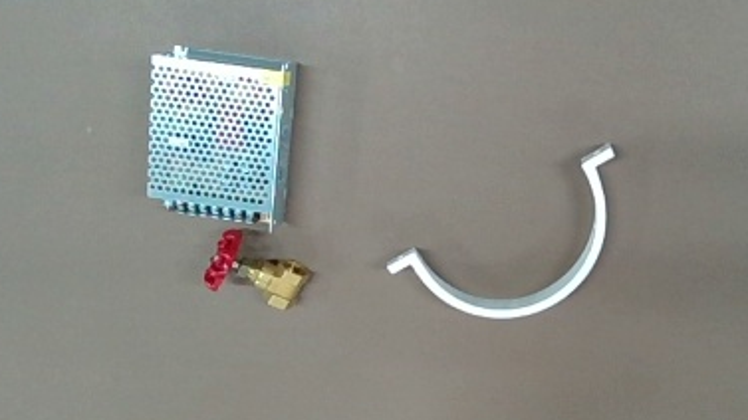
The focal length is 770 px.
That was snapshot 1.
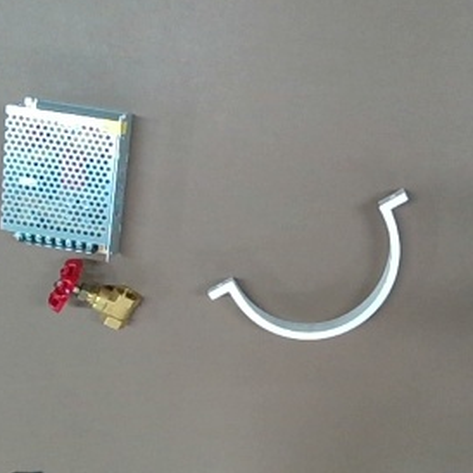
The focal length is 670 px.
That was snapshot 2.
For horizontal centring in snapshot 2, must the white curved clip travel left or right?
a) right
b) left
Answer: b)
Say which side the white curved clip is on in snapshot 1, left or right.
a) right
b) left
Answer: a)
